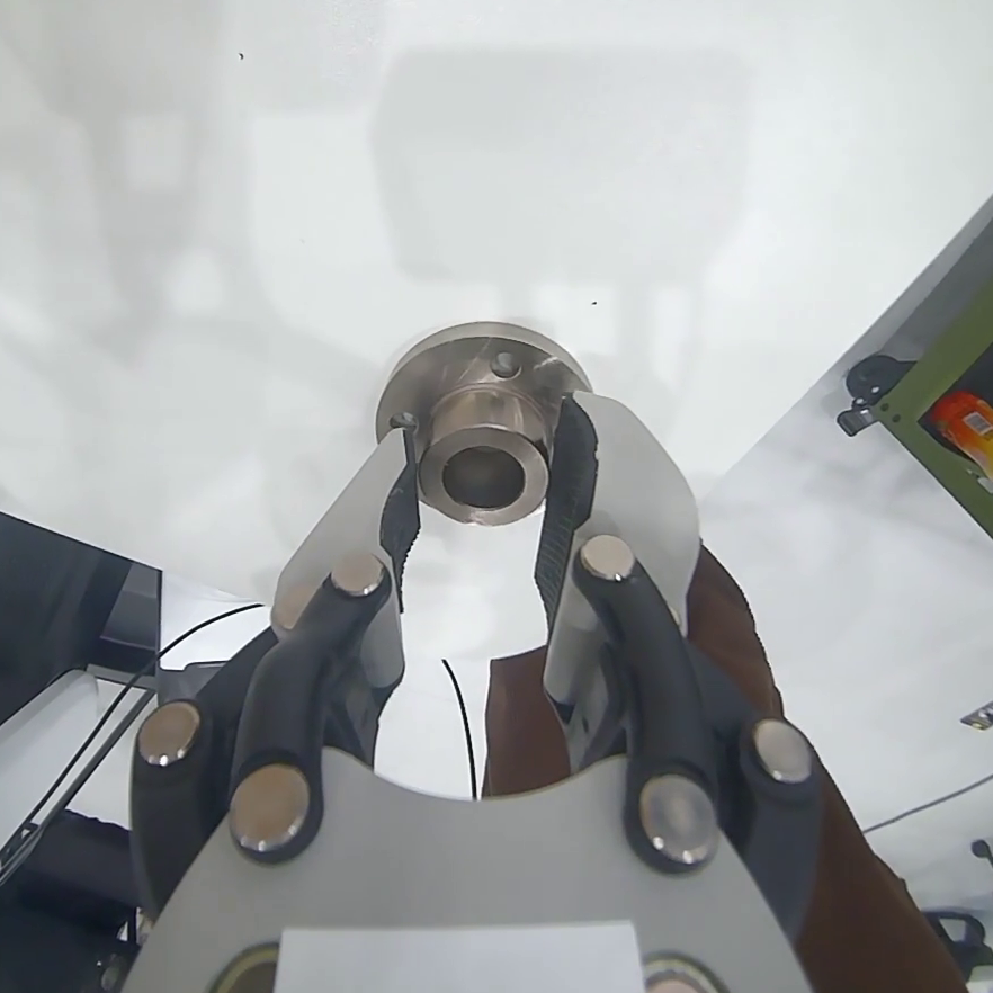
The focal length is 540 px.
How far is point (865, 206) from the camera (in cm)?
10.4
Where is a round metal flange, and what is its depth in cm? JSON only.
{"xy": [479, 390], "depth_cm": 12.7}
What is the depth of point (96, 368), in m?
0.143
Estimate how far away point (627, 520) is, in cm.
9.6
